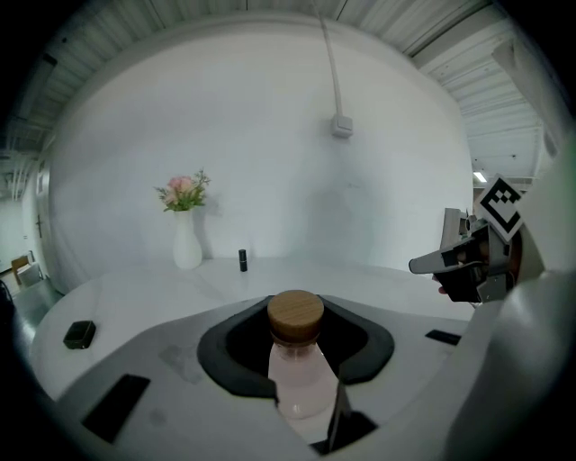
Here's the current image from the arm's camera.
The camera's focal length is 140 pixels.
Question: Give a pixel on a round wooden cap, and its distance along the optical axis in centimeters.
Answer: 295,311, 7.6 cm

